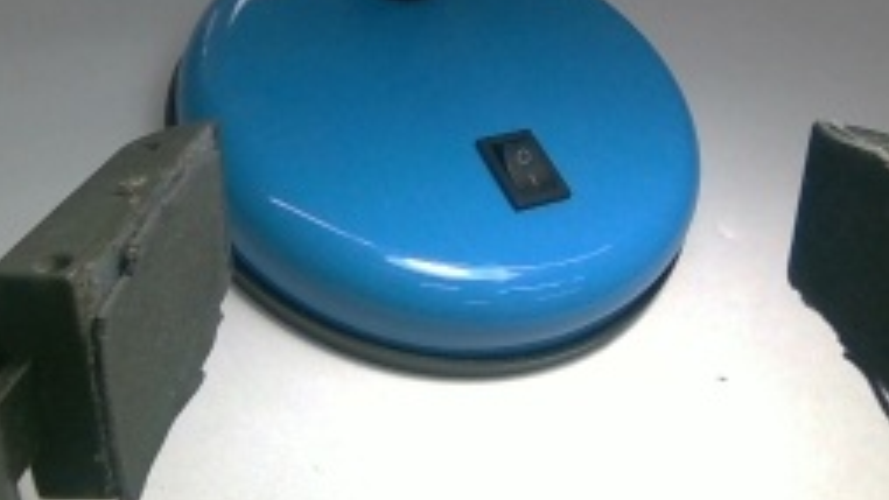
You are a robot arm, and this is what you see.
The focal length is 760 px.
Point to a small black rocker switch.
[523, 166]
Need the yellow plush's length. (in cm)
No yellow plush in this image.
